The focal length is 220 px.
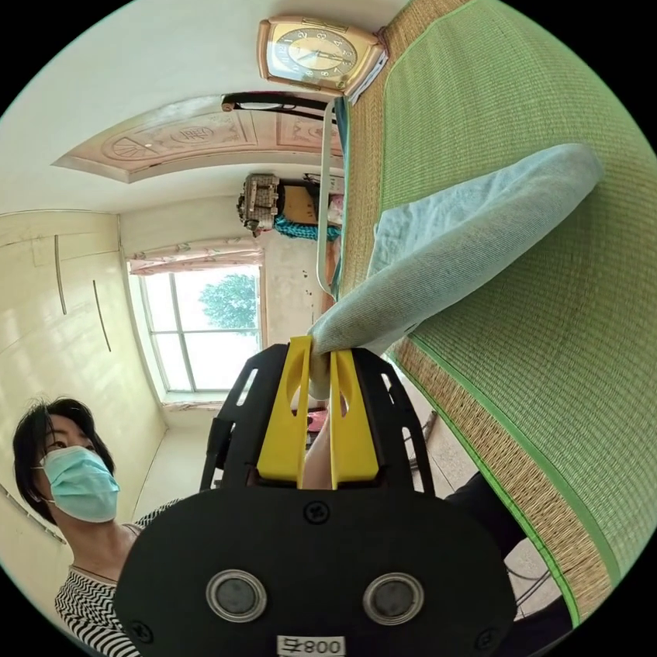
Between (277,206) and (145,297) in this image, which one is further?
(145,297)

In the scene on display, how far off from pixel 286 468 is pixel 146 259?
352.5 centimetres

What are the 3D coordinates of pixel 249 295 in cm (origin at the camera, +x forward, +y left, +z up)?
(306.4, 116.1, 50.4)

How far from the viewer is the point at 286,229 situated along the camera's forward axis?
2.25 meters

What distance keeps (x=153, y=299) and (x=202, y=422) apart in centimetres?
237.6

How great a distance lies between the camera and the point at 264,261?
2759 mm

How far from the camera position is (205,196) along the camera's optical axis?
2.21 metres

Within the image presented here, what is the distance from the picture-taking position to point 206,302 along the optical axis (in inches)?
117.51

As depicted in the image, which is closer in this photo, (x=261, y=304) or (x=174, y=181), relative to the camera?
(x=174, y=181)

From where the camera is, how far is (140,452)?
92.83 inches

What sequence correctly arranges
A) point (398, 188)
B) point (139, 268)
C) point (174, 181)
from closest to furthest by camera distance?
point (398, 188)
point (174, 181)
point (139, 268)

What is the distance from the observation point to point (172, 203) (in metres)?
2.17

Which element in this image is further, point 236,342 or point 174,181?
point 236,342

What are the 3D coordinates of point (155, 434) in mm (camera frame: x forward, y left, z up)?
(2886, 3165, -1889)

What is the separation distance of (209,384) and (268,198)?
3.24 meters

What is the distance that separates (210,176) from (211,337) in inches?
94.35

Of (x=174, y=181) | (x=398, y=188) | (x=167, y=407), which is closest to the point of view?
(x=398, y=188)

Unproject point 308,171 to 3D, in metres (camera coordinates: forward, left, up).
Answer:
(1.718, 0.167, 1.443)

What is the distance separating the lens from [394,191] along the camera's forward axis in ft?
1.53

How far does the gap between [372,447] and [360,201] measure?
76.7cm

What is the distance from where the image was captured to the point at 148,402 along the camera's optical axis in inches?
112.41

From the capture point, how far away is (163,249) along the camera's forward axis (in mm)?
2364

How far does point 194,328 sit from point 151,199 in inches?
79.65
